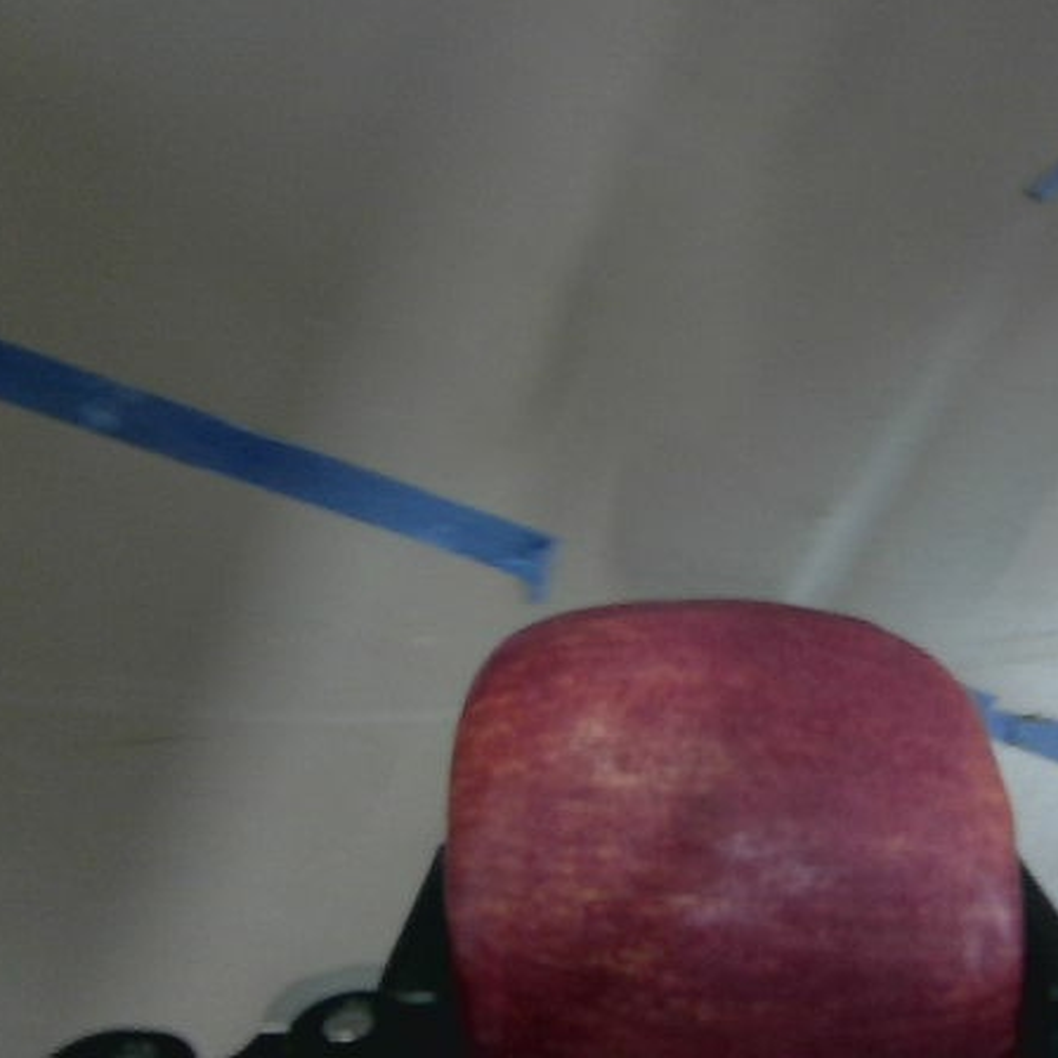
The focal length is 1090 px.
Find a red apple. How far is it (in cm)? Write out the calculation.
Location: (735, 837)
Edges: (449, 828), (1011, 828)
Size in the image = 1011 - 449 = 562 px
Physical size ~ 6.8 cm
Distance from the camera = focal length * physical size / size in the image = 1090 * 6.8 / 562 = 13.2 cm
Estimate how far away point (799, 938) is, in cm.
11.9
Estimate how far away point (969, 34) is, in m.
0.171
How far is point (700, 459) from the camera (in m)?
0.187
